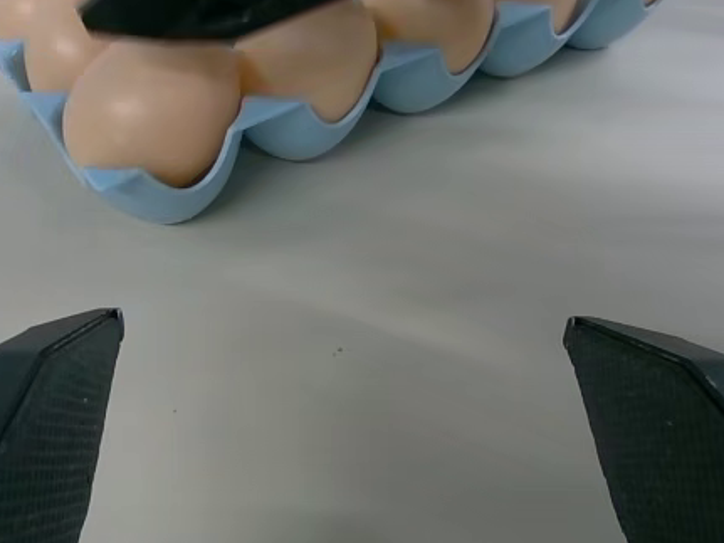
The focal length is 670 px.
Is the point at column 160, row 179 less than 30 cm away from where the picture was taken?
yep
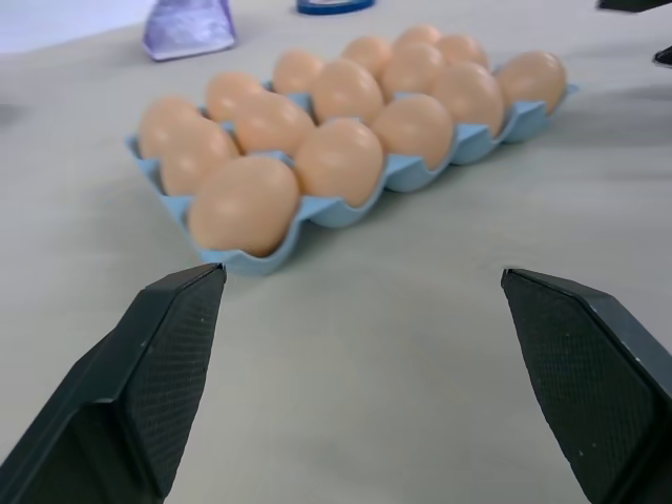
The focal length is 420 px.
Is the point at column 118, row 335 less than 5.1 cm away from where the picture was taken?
nope
